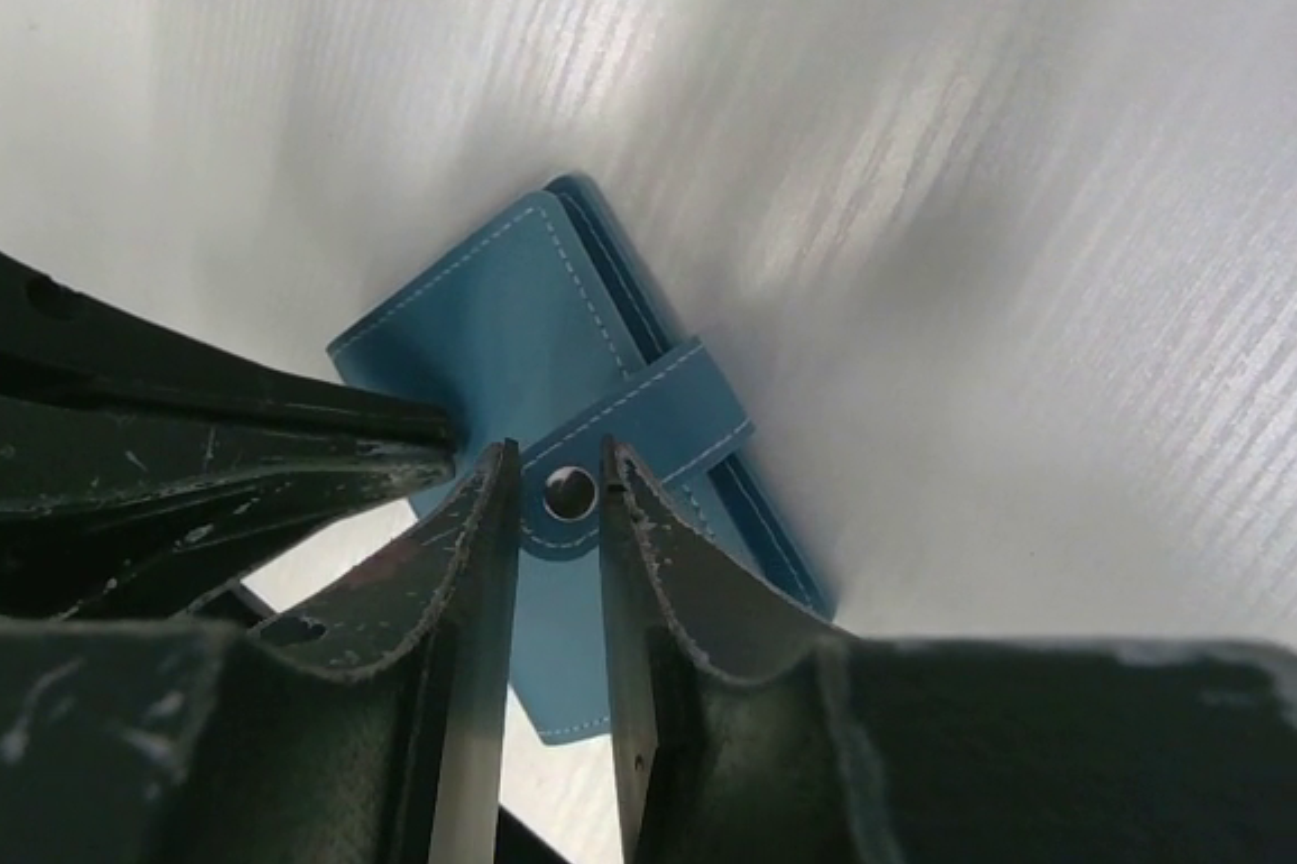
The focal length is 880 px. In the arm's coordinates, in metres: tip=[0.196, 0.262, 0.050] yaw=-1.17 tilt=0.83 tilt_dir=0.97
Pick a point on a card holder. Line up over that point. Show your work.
Card holder: pixel (532, 333)
Spot straight below the gripper: (594, 441)
Error right in the image ≈ -0.019 m
Error up in the image ≈ 0.016 m
Image right, in the arm's axes = (cos(yaw), sin(yaw)) = (cos(-1.17), sin(-1.17)) = (0.390, -0.921)
Image up, in the arm's axes = (-sin(yaw), cos(yaw)) = (0.921, 0.390)
Move = error right × image right + error up × image up = -0.019 × (0.390, -0.921) + 0.016 × (0.921, 0.390) = (0.007, 0.024) m
Target = tip + move = (0.196, 0.262) + (0.007, 0.024) = (0.203, 0.286) m
Length of the move = √(0.007² + 0.024²) = 0.025 m
Lined up already (within 0.02 m)? 0.025 ≥ 0.02, so no
